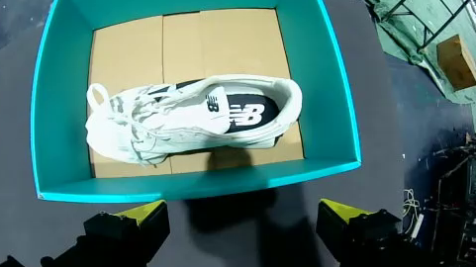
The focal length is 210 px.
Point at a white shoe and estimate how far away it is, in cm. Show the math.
Location: (190, 120)
Opposite edges: (192, 82), (196, 150)
Apparent size = √((196 - 192)² + (150 - 82)²) = 68 px
True size ≈ 7.5 cm
Distance = focal length × true size / apparent size = 210 × 7.5 / 68 = 23.2 cm
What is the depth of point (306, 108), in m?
0.31
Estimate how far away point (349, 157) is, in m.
0.21
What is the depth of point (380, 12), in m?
1.36
